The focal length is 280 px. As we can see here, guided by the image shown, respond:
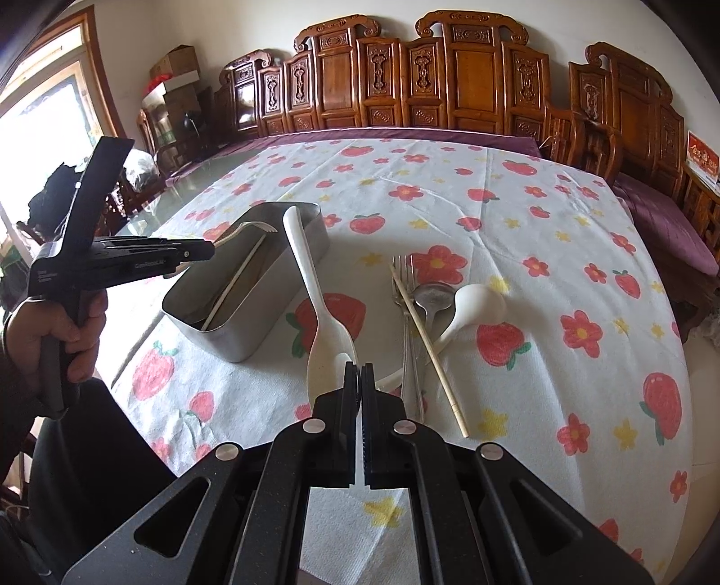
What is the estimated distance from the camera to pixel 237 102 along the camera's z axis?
1397 mm

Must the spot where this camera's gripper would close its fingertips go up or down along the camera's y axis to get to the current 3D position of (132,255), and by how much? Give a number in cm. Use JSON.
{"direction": "up", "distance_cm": 6.7}

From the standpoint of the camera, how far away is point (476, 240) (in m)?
0.321

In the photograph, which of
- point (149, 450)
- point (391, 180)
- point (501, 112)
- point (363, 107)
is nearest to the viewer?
point (149, 450)

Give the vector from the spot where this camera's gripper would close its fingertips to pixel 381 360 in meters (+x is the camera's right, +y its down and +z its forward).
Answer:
(0.019, 0.013, 0.107)

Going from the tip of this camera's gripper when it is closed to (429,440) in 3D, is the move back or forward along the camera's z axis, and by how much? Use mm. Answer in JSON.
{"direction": "back", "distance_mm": 58}

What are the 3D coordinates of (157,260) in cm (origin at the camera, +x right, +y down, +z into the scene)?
(-13.5, -2.9, 14.9)

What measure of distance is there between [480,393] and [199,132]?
2114 mm

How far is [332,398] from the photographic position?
9.6cm

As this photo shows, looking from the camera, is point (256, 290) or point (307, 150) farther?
point (307, 150)

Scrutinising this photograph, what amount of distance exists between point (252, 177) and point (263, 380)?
57.0 cm

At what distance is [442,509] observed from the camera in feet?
0.155

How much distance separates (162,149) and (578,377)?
84.49 inches

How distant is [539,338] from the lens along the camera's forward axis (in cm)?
22.0

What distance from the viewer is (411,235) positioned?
13.54 inches

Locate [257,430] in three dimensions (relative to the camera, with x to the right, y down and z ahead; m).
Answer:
(-0.085, 0.107, 0.206)

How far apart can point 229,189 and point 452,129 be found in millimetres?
1024

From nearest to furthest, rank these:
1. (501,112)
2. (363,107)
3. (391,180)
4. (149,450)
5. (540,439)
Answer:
(540,439)
(149,450)
(391,180)
(501,112)
(363,107)

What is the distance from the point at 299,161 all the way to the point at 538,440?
71.3 centimetres

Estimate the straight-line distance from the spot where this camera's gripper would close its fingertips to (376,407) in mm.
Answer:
39

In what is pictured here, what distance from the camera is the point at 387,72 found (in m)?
0.987

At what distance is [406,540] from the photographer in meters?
0.135

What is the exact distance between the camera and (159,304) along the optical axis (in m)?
0.340

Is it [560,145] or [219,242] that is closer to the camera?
[219,242]

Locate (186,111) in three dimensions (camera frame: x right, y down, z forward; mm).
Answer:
(-1239, -1388, 1353)

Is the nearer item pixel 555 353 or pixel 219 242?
pixel 555 353

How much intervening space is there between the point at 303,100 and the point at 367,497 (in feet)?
5.624
